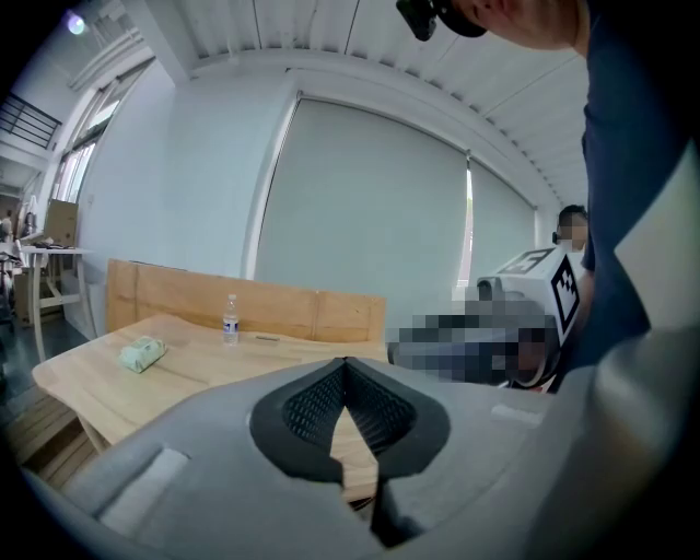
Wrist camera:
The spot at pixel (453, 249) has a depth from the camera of one hundred forty-two centimetres.
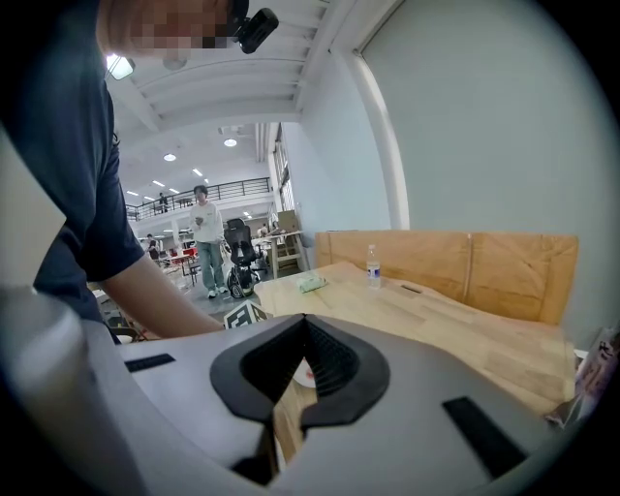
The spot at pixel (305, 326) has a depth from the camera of ten centimetres.
